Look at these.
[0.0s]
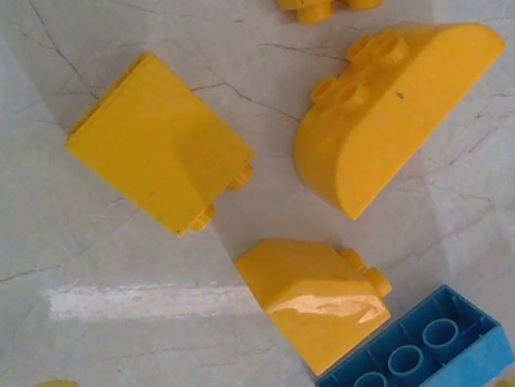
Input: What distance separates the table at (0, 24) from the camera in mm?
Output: Close to 131 mm.
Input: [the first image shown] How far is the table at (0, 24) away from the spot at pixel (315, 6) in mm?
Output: It comes to 79 mm.
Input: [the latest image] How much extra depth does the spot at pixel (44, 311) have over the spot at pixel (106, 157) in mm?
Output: 22 mm behind.
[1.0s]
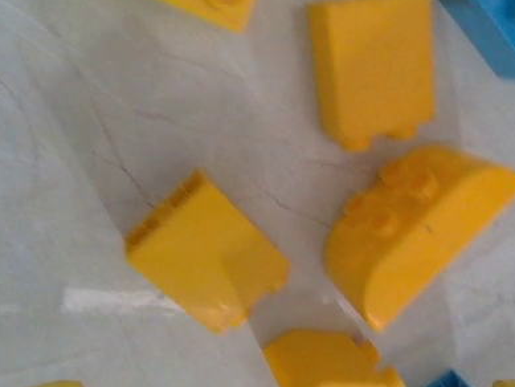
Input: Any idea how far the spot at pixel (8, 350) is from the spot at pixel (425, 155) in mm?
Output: I'd say 141 mm.
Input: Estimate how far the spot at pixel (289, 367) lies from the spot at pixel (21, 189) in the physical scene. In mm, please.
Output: Looks like 95 mm.
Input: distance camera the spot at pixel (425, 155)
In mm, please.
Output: The camera is 164 mm from the spot at pixel (425, 155).
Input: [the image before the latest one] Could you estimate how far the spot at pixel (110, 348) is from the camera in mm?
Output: Somewhere near 163 mm.
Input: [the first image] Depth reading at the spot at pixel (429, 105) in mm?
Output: I'd estimate 136 mm.
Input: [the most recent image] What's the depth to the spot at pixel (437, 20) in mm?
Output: I'd estimate 161 mm.
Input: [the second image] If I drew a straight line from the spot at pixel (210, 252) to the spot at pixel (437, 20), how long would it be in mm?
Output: My estimate is 100 mm.
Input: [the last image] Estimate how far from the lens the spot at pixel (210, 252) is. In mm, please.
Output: 147 mm, roughly.
